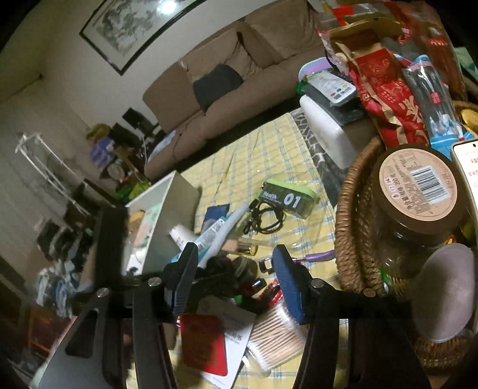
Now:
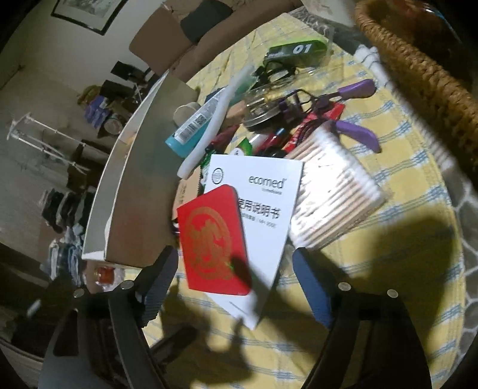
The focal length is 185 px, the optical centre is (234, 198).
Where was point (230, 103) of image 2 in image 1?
[225, 238]
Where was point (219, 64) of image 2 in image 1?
[221, 168]
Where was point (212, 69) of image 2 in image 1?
[214, 172]
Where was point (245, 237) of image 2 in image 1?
[225, 349]
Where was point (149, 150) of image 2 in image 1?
[157, 261]
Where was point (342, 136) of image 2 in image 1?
hidden
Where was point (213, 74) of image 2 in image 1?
[215, 180]
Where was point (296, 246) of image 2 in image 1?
[253, 360]
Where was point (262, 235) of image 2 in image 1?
[235, 350]
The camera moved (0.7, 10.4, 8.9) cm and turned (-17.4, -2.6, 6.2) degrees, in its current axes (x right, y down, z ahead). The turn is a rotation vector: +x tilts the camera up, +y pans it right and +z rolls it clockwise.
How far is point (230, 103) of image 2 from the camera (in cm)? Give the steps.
Same point in image 1: (225, 238)
Lens distortion: too large to triangulate
Estimated depth ≈ 23.1 cm
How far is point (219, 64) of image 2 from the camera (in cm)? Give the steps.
Same point in image 1: (221, 168)
Lens distortion: too large to triangulate
Estimated depth ≈ 39.1 cm
